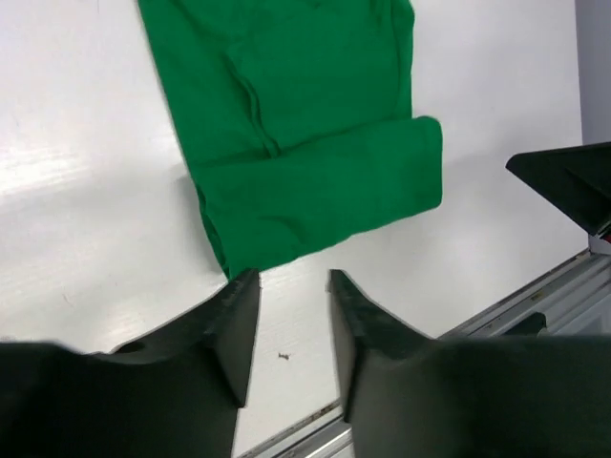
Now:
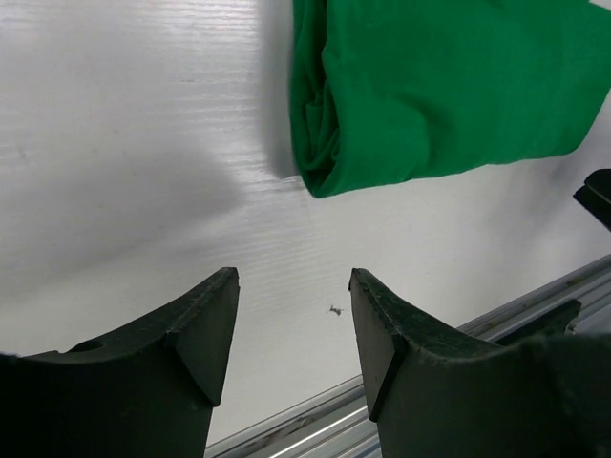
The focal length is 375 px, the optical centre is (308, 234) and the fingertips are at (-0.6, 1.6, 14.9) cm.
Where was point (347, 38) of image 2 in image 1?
[217, 198]
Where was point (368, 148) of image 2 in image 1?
[247, 251]
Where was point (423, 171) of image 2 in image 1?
[304, 251]
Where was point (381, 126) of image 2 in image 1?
[253, 237]
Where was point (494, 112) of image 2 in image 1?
[330, 209]
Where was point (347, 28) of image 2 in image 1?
[215, 193]
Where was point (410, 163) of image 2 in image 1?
[286, 250]
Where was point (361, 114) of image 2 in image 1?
[236, 235]
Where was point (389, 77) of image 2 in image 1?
[249, 210]
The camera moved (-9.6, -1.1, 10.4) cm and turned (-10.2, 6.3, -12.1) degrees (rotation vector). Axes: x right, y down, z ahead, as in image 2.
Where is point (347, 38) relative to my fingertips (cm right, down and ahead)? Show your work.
Same point in image 1: (217, 198)
Lens distortion: small
With the camera's turn undone = (217, 198) rotated by (10.2, -6.3, 12.1) degrees = (185, 102)
Parallax in x = 185 - 347 = -162 px
Pixels from centre = 185 - 308 = -123 px
Depth = (focal length * move right - pixels from centre * move ahead) / parallax = (375 * (-9.6) - (-123) * 10.4) / (-162) = (-3600 - (-1279.2)) / (-162) = -2320.8 / (-162) = 14.3 cm
Right of the camera = (x - centre x) * depth / focal length = (347 - 308) * 14.3 / 375 = 1.5 cm
Down from the camera = (y - centre y) * depth / focal length = (38 - 234) * 14.3 / 375 = -7.5 cm
Offset = (right, down, depth) - fingertips = (1.5, -7.5, 14.3) - (-0.6, 1.6, 14.9) = (2.1, -9.1, -0.6) cm
Between the fingers? no
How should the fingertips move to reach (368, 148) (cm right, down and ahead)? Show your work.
Same point in image 1: (247, 251)
Lens distortion: small
With the camera's turn undone = (247, 251) rotated by (10.2, -6.3, 12.1) degrees = (208, 166)
Parallax in x = 208 - 368 = -160 px
Pixels from centre = 208 - 308 = -100 px
Depth = (focal length * move right - pixels from centre * move ahead) / parallax = (375 * (-9.6) - (-100) * 10.4) / (-160) = (-3600 - (-1040)) / (-160) = -2560 / (-160) = 16.0 cm
Right of the camera = (x - centre x) * depth / focal length = (368 - 308) * 16.0 / 375 = 2.6 cm
Down from the camera = (y - centre y) * depth / focal length = (148 - 234) * 16.0 / 375 = -3.7 cm
Offset = (right, down, depth) - fingertips = (2.6, -3.7, 16.0) - (-0.6, 1.6, 14.9) = (3.2, -5.3, 1.1) cm
Between the fingers? no
